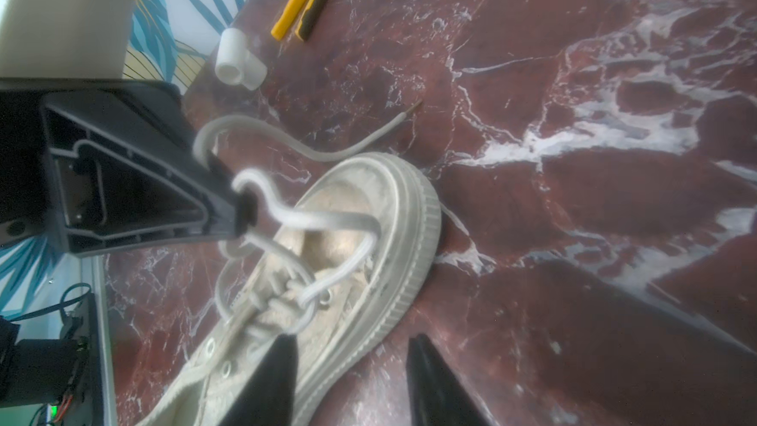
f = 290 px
If this photo were flipped top to bottom, which half would the white pipe fitting near <238, 69> appear in, right or left?
Options: right | left
left
If the shoe near <338, 277> and the marble near <576, 48> traded places, would the shoe near <338, 277> end up to the left or right of the marble near <576, 48>?
Options: left | right
right
For an observer way out past the shoe near <338, 277> and the white pipe fitting near <238, 69>, facing the camera, which would be the foreground object, the shoe near <338, 277> or the white pipe fitting near <238, 69>?
Options: the shoe | the white pipe fitting
the white pipe fitting
Suppose the robot is aiming for the marble near <576, 48> but is positioned above the white pipe fitting near <238, 69> by mistake. To fix this, should it move right or left?
Options: right | left
right
If pixels are streamed from the bottom row upward, does the marble near <576, 48> arrive after the shoe near <338, 277>?
Options: yes | no
yes
